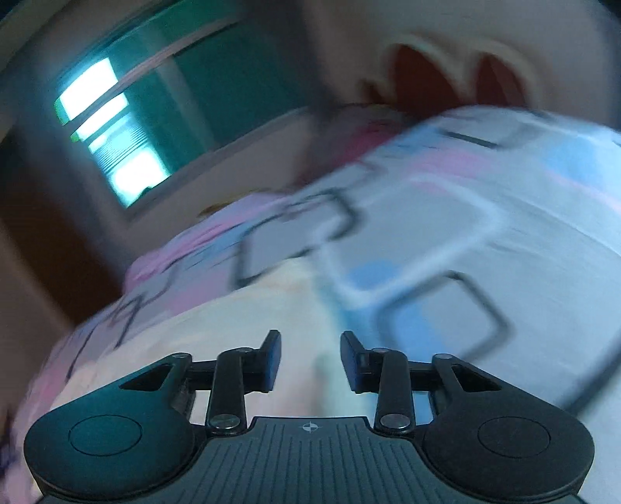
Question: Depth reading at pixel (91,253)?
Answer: around 1.80 metres

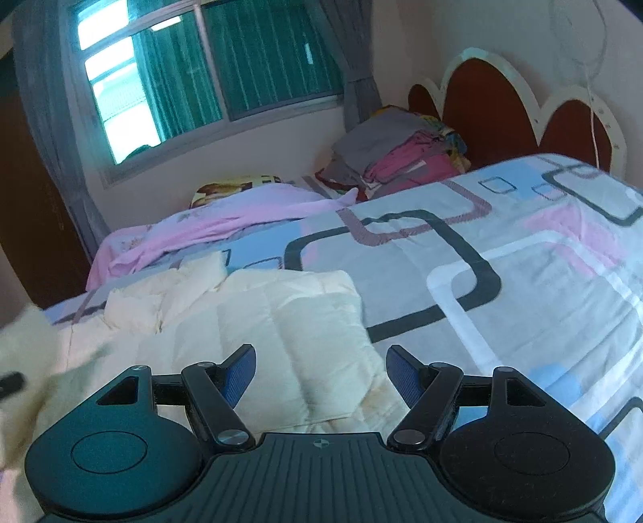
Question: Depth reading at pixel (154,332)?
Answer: around 0.34 metres

